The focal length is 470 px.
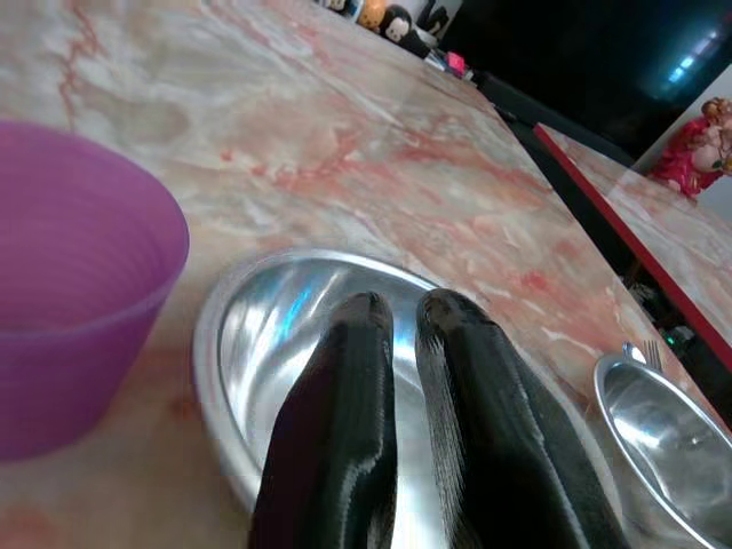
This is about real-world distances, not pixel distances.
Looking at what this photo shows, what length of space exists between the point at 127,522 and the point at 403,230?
26.9cm

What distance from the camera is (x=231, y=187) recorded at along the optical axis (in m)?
0.299

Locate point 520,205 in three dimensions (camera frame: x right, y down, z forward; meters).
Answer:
(0.179, -0.082, 0.551)

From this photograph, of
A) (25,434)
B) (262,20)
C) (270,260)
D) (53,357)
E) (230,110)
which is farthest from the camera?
(262,20)

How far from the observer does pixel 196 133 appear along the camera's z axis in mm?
324

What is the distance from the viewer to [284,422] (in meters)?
0.066

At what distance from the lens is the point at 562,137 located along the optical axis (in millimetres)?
1006

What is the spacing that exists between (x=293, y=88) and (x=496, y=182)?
263mm

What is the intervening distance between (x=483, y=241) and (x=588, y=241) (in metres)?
0.230

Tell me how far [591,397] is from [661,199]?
98.8 centimetres

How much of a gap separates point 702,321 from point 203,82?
2.105 ft

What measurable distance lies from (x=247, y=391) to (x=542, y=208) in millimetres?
494

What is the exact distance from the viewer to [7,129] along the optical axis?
0.128m

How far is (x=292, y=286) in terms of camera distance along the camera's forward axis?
21.3 centimetres

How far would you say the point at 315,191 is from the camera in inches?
13.54

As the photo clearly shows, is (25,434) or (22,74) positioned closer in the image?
(25,434)

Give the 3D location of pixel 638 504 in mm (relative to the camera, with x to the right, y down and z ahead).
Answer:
(141, 121, 243)

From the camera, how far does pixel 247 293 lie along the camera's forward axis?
185 millimetres

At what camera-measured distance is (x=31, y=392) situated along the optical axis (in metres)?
0.111

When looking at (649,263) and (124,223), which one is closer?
(124,223)

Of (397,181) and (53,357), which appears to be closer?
(53,357)

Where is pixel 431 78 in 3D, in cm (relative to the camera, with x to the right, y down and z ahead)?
(10.6, -33.8, 79.8)

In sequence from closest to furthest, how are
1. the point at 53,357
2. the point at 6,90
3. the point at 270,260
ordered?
1. the point at 53,357
2. the point at 270,260
3. the point at 6,90
